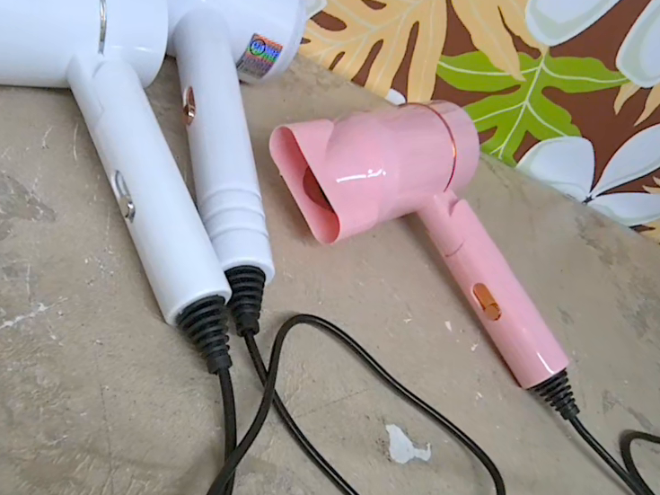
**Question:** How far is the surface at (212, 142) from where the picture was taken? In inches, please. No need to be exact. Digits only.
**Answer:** 13

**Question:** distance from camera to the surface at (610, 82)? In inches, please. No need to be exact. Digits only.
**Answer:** 26

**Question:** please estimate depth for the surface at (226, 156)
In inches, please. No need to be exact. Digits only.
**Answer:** 13

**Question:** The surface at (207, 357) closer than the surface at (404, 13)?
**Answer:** Yes

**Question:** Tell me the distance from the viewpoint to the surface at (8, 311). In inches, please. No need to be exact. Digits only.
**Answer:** 9

